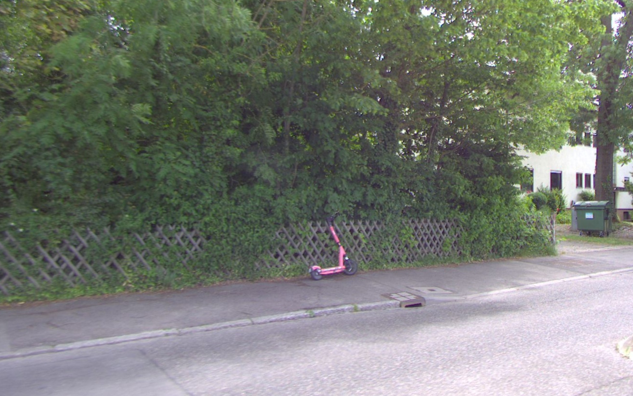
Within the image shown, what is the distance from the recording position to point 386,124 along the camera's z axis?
10.7 m

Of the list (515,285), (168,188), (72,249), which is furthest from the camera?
(515,285)

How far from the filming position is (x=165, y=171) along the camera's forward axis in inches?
320

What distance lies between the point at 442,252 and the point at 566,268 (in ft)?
9.33

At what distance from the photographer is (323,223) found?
977 cm

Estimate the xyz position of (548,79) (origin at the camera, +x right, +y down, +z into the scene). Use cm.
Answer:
(588, -288, 1154)

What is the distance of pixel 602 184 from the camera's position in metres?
21.7

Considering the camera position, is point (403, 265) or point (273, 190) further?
point (403, 265)

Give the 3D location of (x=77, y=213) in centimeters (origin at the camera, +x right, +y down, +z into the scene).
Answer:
(-357, 22, 759)

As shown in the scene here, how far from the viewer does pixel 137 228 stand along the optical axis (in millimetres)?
8066

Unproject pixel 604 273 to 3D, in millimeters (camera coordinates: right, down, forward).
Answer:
(6350, 1612, 9991)

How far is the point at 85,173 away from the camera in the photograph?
7.97m

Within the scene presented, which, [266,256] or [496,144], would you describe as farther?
[496,144]

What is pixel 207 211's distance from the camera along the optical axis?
28.3 ft

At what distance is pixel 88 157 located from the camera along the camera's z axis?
7.72m

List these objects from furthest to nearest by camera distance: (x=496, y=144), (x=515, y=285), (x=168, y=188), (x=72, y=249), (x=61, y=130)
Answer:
(x=496, y=144) → (x=515, y=285) → (x=168, y=188) → (x=72, y=249) → (x=61, y=130)

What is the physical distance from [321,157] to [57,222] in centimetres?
470

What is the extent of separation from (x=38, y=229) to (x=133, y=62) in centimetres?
277

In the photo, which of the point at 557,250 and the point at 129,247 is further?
the point at 557,250

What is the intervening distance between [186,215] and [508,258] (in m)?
7.69

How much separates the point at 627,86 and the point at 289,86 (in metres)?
16.5

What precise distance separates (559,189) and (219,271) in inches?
1049

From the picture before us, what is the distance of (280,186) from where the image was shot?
33.0 ft
